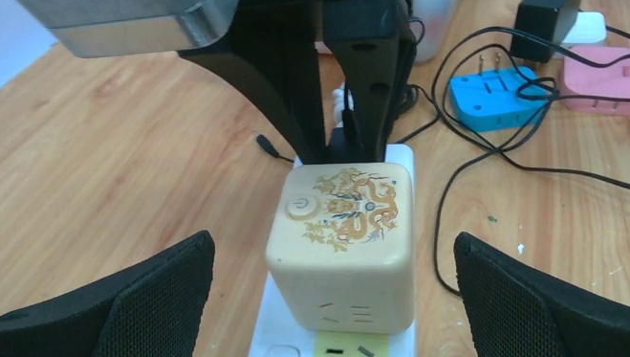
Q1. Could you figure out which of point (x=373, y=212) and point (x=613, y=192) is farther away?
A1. Point (x=613, y=192) is the farther one.

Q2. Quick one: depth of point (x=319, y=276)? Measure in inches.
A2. 6.1 in from the camera.

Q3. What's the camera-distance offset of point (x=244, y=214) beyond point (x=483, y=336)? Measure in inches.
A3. Depth difference is 7.1 in.

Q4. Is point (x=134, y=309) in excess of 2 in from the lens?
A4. yes

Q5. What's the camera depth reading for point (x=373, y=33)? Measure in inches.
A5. Estimated at 4.7 in.

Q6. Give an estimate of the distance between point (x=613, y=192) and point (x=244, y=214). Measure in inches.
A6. Around 9.5 in, point to point.

